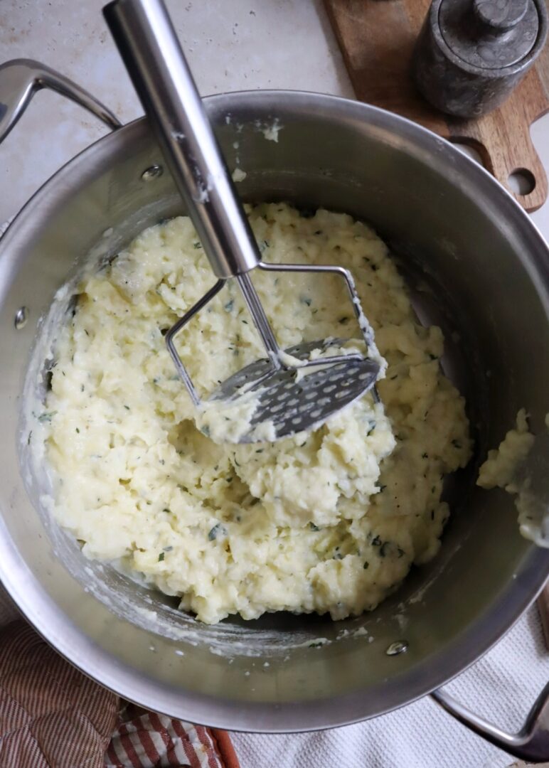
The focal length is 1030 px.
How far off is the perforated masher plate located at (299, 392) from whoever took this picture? About 19.9 inches.
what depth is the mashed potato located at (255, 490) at About 20.3 inches.
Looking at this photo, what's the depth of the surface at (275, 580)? About 20.4 inches.
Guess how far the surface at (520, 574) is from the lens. About 18.4 inches.
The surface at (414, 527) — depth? About 20.9 inches.
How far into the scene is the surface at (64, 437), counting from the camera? About 20.1 inches.
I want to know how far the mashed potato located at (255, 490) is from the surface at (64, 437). About 3.9 inches.
